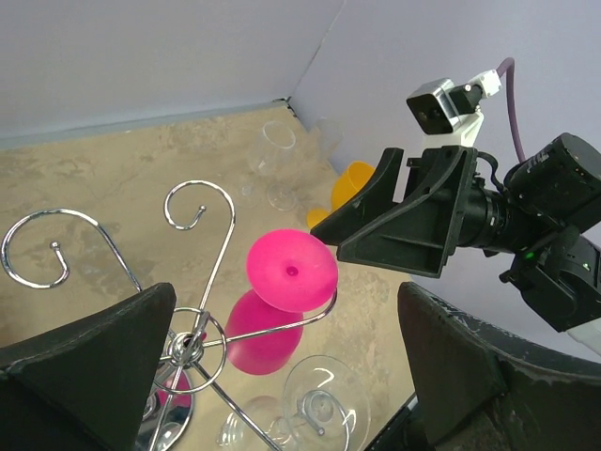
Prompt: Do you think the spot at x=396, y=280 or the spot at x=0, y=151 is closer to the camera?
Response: The spot at x=0, y=151

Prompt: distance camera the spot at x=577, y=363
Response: 6.8 cm

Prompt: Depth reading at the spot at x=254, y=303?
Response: 34.3 cm

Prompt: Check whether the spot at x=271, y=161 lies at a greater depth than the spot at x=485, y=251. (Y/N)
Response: Y

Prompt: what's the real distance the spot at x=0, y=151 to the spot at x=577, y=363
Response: 73.5 cm

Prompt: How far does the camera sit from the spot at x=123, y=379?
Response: 10.4 cm

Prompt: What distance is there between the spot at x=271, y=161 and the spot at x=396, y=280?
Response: 40.0 cm

